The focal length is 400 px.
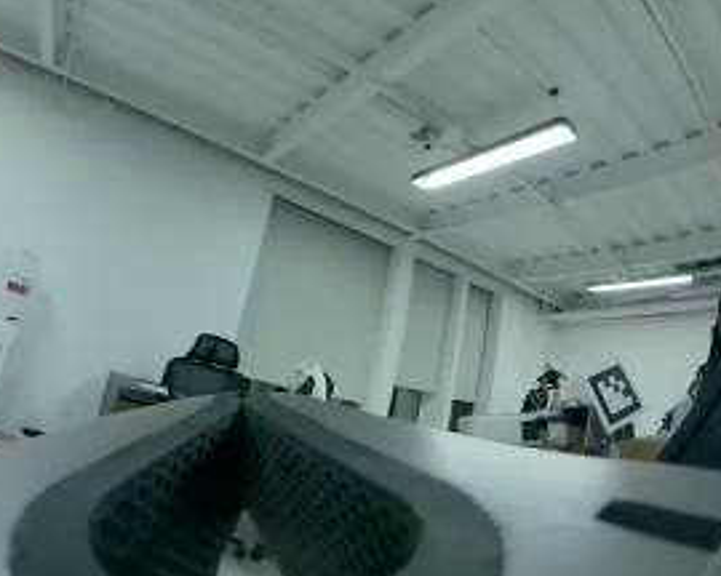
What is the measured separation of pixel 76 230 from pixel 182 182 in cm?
92.7

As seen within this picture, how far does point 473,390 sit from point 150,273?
419.7 centimetres

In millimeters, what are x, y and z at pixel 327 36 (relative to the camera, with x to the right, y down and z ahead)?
(-121, -1397, 1977)

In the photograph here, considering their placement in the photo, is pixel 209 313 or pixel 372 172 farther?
pixel 372 172

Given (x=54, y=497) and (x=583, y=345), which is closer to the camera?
(x=54, y=497)

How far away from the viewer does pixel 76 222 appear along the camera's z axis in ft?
7.67

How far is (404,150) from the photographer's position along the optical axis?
10.284ft

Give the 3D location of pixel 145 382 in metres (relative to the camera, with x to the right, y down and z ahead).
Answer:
(-1.426, 0.713, 2.523)

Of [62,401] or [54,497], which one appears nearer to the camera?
[54,497]

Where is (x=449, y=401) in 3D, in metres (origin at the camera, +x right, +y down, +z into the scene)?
(1.018, 1.273, 4.724)

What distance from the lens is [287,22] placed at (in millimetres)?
1877

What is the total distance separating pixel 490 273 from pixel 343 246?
2295 mm

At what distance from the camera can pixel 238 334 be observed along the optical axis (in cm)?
327.8

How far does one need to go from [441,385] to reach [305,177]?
283.6 centimetres

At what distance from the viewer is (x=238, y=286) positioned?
3.16 meters

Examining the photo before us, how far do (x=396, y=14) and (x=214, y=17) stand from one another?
103.1 centimetres

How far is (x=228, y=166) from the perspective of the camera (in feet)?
10.26

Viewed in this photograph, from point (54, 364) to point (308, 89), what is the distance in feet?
8.57

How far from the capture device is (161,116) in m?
2.57

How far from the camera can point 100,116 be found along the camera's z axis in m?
2.42

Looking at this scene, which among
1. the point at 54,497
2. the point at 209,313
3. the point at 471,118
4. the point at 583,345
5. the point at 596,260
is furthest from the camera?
the point at 583,345

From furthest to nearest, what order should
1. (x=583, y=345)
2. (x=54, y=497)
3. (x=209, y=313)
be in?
(x=583, y=345), (x=209, y=313), (x=54, y=497)

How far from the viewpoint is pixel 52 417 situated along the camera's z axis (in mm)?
2242
